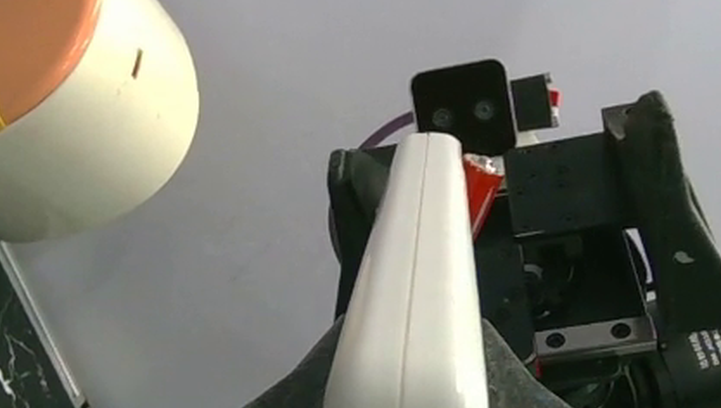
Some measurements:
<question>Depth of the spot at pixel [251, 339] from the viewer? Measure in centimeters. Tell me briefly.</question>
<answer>Roughly 81.4 cm from the viewpoint.</answer>
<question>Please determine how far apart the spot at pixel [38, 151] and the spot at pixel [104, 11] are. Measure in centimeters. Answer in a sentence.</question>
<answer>It's about 9.8 cm.</answer>
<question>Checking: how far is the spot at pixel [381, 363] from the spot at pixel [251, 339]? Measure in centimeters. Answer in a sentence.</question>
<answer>They're about 75.0 cm apart.</answer>
